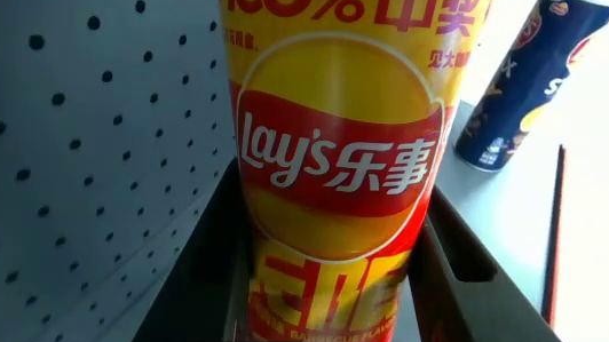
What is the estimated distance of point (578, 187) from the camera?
0.475 metres

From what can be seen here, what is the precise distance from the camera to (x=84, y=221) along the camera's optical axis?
19.9cm

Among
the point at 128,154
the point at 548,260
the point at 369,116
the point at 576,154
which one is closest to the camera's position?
the point at 369,116

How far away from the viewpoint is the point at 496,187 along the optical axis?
43.9cm

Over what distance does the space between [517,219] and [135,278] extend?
0.378 meters

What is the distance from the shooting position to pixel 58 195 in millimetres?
179

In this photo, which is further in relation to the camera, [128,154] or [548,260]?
[548,260]

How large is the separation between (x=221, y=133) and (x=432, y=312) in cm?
22.8

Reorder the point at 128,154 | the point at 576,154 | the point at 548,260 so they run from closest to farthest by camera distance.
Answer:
1. the point at 128,154
2. the point at 548,260
3. the point at 576,154

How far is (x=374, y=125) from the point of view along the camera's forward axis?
0.248 feet

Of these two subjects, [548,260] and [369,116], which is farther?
[548,260]

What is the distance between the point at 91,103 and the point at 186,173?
98 mm

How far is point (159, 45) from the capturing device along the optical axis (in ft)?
0.654

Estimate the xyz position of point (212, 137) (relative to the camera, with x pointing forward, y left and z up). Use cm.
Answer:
(28.0, 6.9, 2.5)

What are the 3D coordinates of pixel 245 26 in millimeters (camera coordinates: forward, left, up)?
(80, 12, 30)

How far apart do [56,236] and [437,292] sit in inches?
7.33

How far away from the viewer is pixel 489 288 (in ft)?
0.267

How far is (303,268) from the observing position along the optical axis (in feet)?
0.315

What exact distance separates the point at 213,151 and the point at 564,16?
33.1 centimetres

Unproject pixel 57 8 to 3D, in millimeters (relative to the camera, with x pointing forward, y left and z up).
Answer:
(148, 98, 65)

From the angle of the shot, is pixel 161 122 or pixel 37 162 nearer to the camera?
pixel 37 162

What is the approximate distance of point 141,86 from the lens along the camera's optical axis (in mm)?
199
